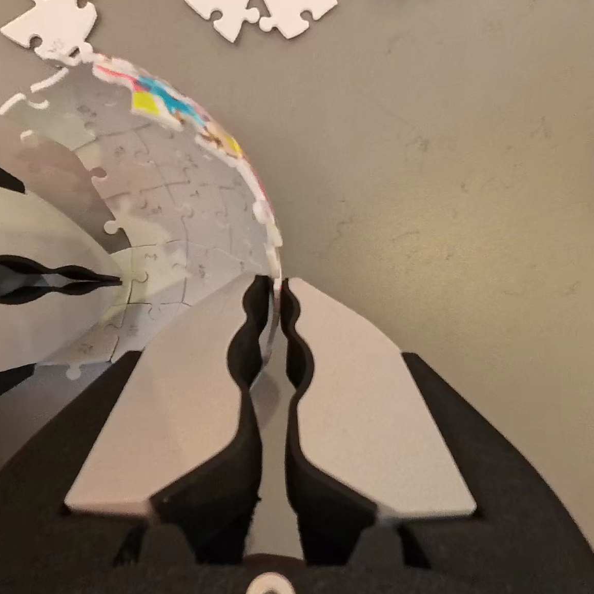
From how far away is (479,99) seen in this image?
0.20 m

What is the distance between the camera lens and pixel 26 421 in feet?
0.61

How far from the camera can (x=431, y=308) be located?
202 mm

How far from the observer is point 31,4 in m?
0.18

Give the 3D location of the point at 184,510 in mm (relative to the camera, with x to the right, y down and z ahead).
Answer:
(-18, 34, 62)

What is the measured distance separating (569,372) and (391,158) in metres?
0.14

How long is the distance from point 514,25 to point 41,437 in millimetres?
241

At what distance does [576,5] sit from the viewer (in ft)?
0.66

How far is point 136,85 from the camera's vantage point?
0.11 metres

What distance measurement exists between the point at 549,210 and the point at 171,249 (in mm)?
177

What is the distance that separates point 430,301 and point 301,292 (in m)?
0.11

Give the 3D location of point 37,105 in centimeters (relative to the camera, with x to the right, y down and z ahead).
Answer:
(-8.6, -6.3, 13.5)

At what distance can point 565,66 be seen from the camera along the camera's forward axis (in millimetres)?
201

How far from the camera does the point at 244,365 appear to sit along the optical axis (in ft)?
0.32

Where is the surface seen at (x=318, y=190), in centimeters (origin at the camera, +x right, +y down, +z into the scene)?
(0.9, -4.8, 19.4)

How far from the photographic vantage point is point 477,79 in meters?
0.20
